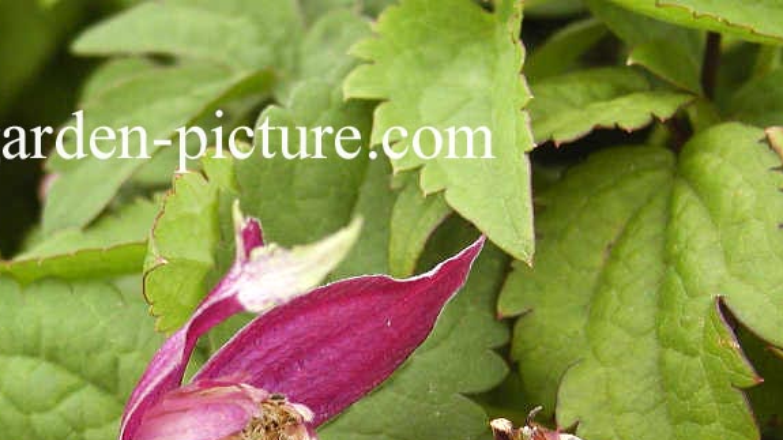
Prompt: Camera distance of the small green leaflet at (663, 316)?
Response: 9.4 inches

Prompt: What's the range from the camera to the clematis flower at (271, 436)?
Response: 8.6 inches

Prompt: From where the camera is, is point (583, 225) the more distant one compared to the dried petal tip at (283, 263)? Return a boolean.
Response: true

Prompt: Does point (90, 179) lie beyond 6 inches of the camera? Return a boolean.
Response: true

Prompt: Measure the straight-line distance from point (621, 89) to the clematis flower at (271, 436).
Response: 3.1 inches

Prompt: how far away is the dried petal tip at (283, 263) from point (583, 225)
Response: 2.3 inches

Prompt: Estimate the distance between the camera and point (621, 89).
Response: 10.2 inches

